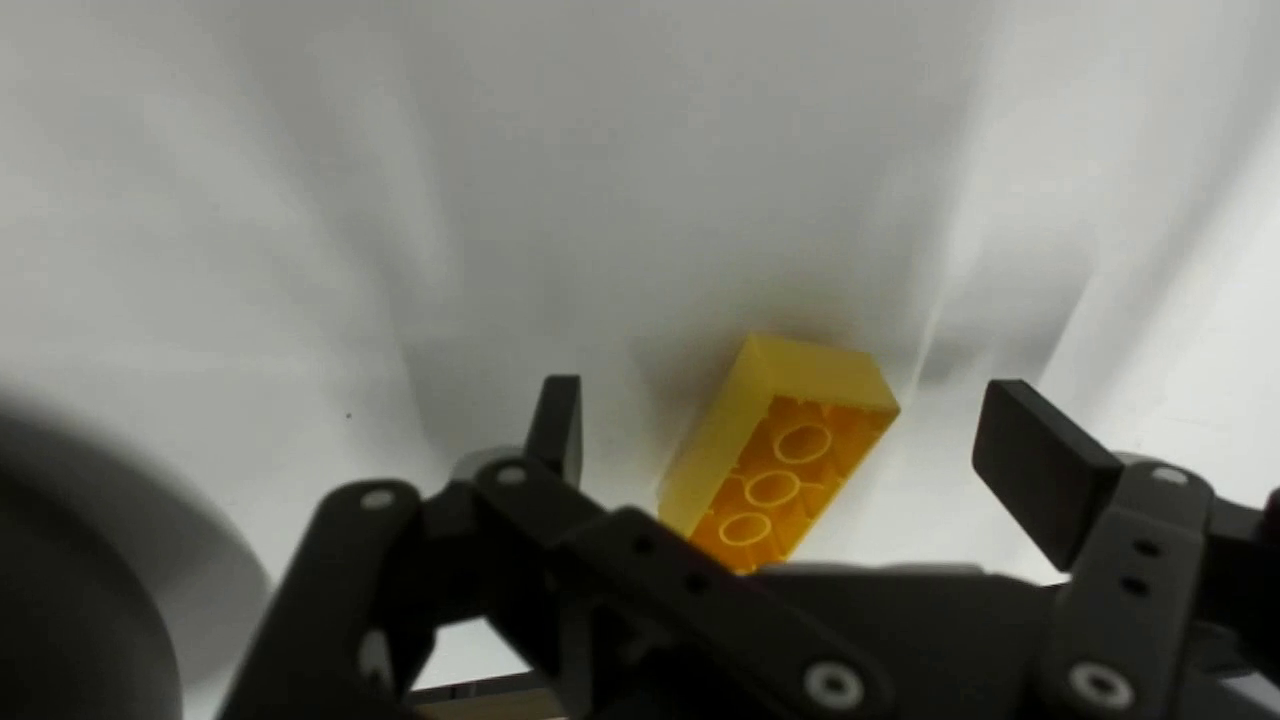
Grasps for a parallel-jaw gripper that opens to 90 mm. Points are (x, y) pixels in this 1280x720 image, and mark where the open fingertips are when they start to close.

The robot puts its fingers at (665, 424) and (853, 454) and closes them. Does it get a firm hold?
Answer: Yes

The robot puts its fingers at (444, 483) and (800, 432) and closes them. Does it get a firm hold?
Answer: No

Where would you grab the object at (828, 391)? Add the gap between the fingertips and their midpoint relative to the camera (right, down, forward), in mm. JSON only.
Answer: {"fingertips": [[692, 531], [867, 319]], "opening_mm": 82, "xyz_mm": [31, 19, 183]}

